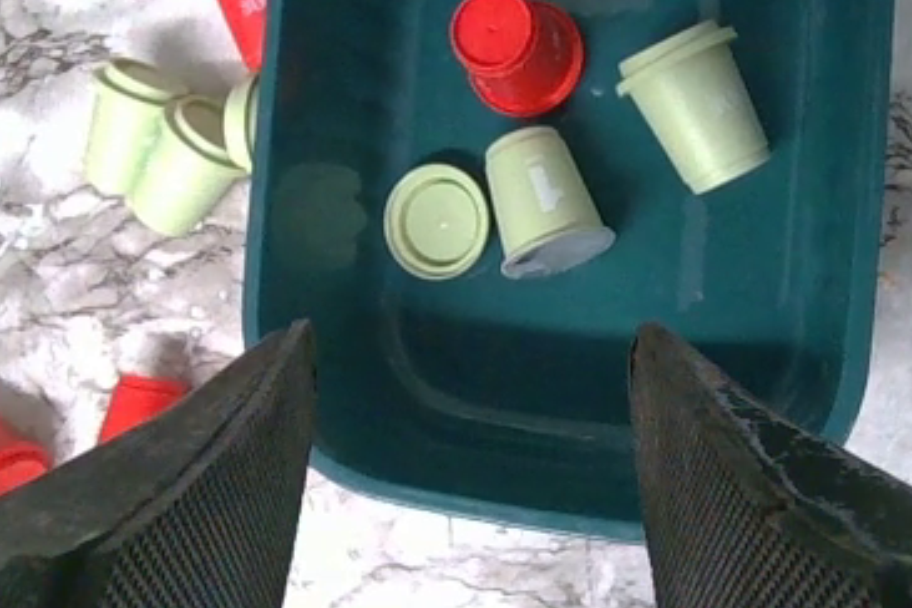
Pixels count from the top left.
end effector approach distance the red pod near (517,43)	134 mm
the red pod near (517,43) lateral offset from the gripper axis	14 mm to the right
